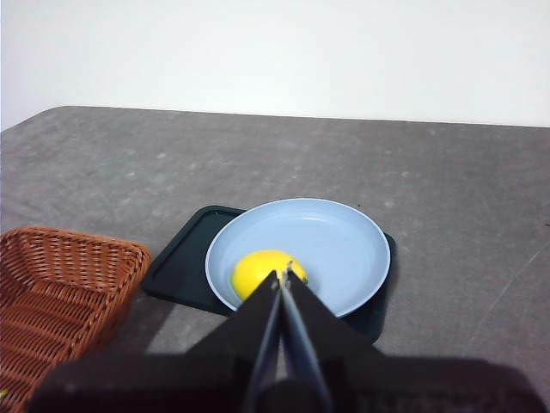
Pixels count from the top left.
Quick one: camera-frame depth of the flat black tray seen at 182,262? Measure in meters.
0.464 m
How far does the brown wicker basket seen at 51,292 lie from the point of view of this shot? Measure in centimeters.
43.6 cm
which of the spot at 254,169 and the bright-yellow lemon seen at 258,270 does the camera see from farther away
the spot at 254,169
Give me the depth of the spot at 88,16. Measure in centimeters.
81.3 cm
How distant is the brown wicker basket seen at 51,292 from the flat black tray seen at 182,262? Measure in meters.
0.144 m
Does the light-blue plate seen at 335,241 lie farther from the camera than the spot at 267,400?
yes
